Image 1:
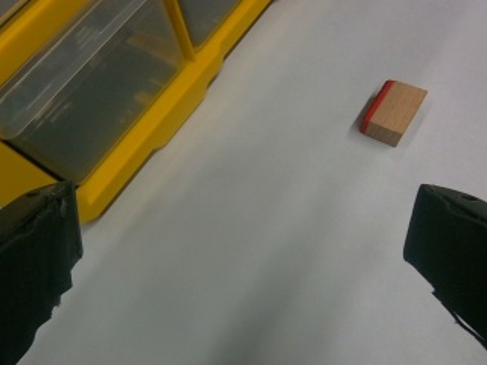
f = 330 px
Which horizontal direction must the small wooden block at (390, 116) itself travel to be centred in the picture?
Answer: left
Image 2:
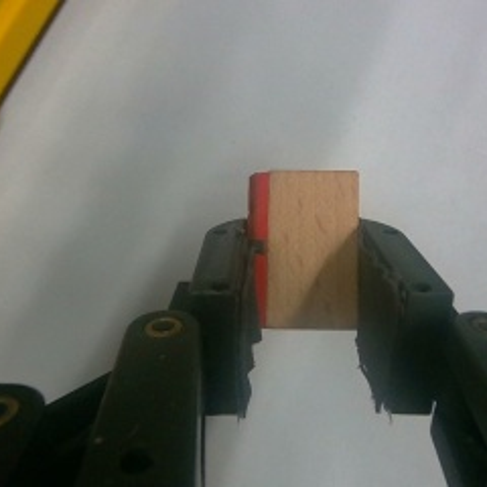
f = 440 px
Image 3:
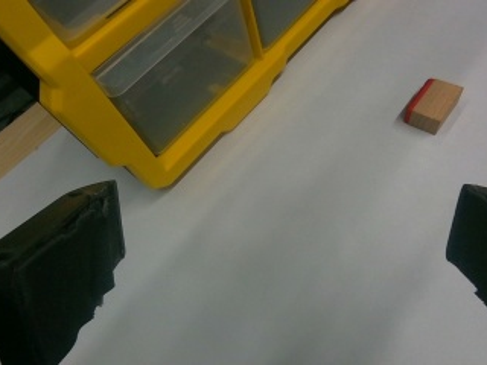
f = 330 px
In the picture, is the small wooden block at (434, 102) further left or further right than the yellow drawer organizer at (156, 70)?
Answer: right
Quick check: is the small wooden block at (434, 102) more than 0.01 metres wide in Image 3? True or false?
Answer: true
